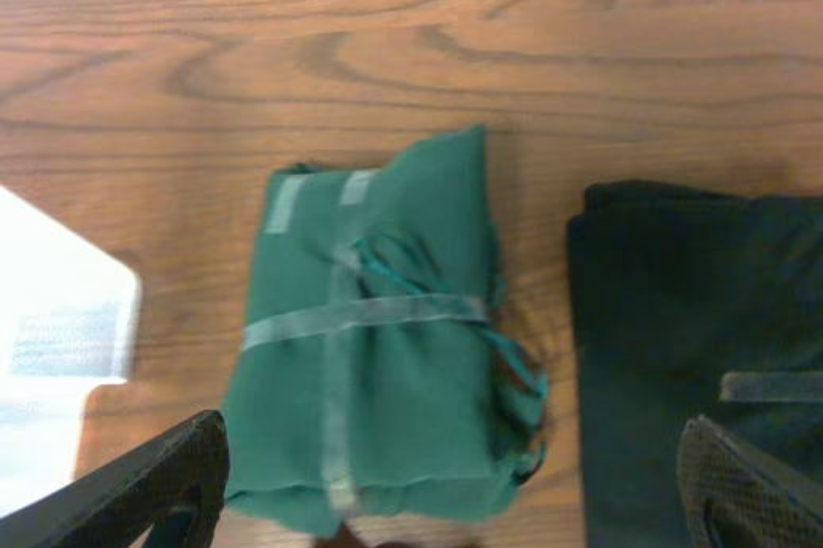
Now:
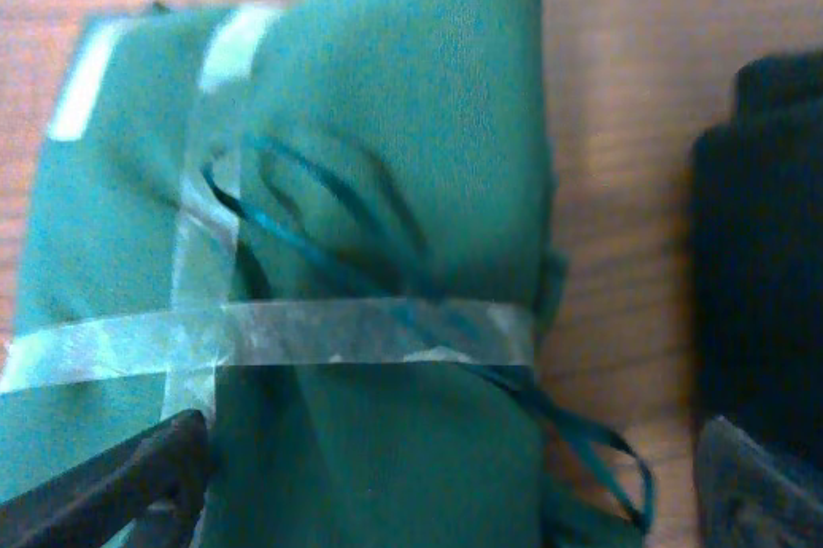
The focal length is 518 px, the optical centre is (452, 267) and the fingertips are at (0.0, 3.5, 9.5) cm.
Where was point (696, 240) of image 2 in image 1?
[570, 272]
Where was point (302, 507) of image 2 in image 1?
[390, 383]
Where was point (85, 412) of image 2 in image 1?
[289, 352]
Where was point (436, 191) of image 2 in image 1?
[446, 250]
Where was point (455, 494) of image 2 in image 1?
[454, 373]
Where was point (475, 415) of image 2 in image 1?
[461, 341]
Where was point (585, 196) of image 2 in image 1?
[519, 252]
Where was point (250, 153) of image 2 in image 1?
[364, 237]
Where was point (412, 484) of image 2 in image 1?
[436, 370]
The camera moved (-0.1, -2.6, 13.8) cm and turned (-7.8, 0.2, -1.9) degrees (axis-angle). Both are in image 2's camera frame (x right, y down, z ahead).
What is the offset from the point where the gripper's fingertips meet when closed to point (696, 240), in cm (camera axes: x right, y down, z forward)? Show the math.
In image 1: (570, 272)
Lens distortion: small
With the camera's turn undone = (570, 272) rotated by (7.8, -0.2, 1.9) degrees = (570, 205)
Shift in x = 570 - 696 = -126 px
Pixels from centre = 570 - 452 = 118 px
Depth = (focal length * move right - pixels from centre * move ahead) / shift = (518 * (-0.1) - 118 * 13.8) / (-126) = (-51.8 - 1628.4) / (-126) = -1680.2 / (-126) = 13.3 cm
Right of the camera = (x - centre x) * depth / focal length = (696 - 452) * 13.3 / 518 = 6.3 cm
Down from the camera = (y - centre y) * depth / focal length = (240 - 267) * 13.3 / 518 = -0.7 cm
From the fingertips = (right, down, depth) - fingertips = (6.3, -0.7, 13.3) - (0.0, 3.5, 9.5) = (6.3, -4.2, 3.8) cm
Is that point where the fingertips would close? no
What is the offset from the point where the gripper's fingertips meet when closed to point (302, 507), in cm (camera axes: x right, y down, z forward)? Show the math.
In image 1: (390, 383)
Lens distortion: small
With the camera's turn undone = (390, 383) rotated by (7.8, -0.2, 1.9) degrees = (387, 309)
Shift in y = 309 - 507 = -198 px
Pixels from centre = 309 - 267 = 42 px
Depth = (focal length * move down - pixels from centre * move ahead) / shift = (518 * (-2.6) - 42 * 13.8) / (-198) = (-1346.8 - 579.6) / (-198) = -1926.4 / (-198) = 9.7 cm
Right of the camera = (x - centre x) * depth / focal length = (302 - 452) * 9.7 / 518 = -2.8 cm
Down from the camera = (y - centre y) * depth / focal length = (507 - 267) * 9.7 / 518 = 4.5 cm
From the fingertips = (right, down, depth) - fingertips = (-2.8, 4.5, 9.7) - (0.0, 3.5, 9.5) = (-2.8, 1.0, 0.2) cm
Is that point where the fingertips would close? maybe
